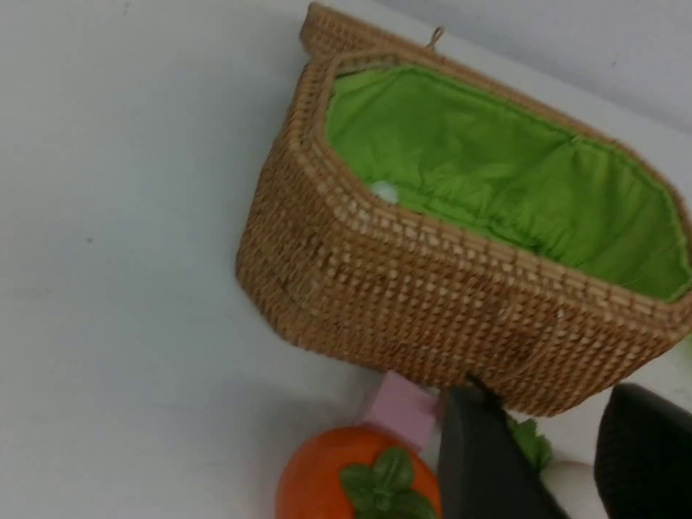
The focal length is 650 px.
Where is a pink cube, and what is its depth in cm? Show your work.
Position in the image: (401, 406)
Endpoints: (371, 395), (433, 426)
Apparent size = √((433 − 371)² + (426 − 395)²) = 69 px
True size ≈ 3.9 cm
Distance = focal length × true size / apparent size = 650 × 3.9 / 69 = 36.7 cm
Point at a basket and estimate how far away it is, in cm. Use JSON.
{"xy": [394, 293], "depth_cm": 34.2}
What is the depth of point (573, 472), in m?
0.383
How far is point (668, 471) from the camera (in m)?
0.099
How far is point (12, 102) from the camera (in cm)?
43.8
